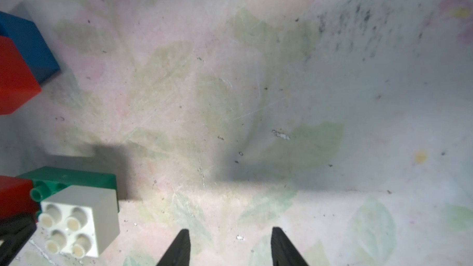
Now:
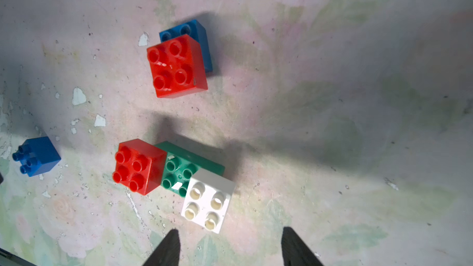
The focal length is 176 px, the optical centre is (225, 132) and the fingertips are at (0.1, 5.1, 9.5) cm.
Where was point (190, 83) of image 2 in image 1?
out of view
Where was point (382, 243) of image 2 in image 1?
[295, 202]
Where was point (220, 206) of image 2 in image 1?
[79, 225]
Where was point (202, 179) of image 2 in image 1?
[54, 199]
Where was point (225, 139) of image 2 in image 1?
[103, 143]
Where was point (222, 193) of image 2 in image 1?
[80, 209]
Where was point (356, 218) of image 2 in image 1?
[262, 184]
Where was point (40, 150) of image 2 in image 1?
out of view
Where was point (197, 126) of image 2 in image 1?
[69, 138]
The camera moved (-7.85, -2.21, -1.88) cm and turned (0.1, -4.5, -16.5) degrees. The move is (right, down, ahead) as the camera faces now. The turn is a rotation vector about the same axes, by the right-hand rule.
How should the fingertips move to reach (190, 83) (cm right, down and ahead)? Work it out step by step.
Match in image 1: out of view, so can't triangulate
Depth ≈ 11.6 cm
Right of the camera ≈ -2.3 cm
Down from the camera ≈ -3.0 cm
Offset = (right, down, depth) − fingertips = (-2.3, -3.0, 11.6) − (0.1, 5.1, 9.5) = (-2.4, -8.1, 2.1) cm
Between the fingers? no
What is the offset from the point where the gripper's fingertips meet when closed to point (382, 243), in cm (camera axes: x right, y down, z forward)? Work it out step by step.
Match in image 1: (295, 202)
Lens distortion: small
Corrected for the turn = (295, 202) rotated by (-0.1, 4.5, 16.5) degrees = (287, 224)
Shift in x = 287 − 382 = -95 px
Pixels from centre = 287 − 225 = 62 px
Depth = (focal length × move right − pixels from centre × move ahead) / shift = (176 × (-7.85) − 62 × (-1.88)) / (-95) = (-1381.6 − (-116.56)) / (-95) = -1265.04 / (-95) = 13.3 cm
Right of the camera ≈ 11.9 cm
Down from the camera ≈ 7.9 cm
Offset = (right, down, depth) − fingertips = (11.9, 7.9, 13.3) − (0.1, 5.1, 9.5) = (11.8, 2.8, 3.8) cm
Between the fingers? no
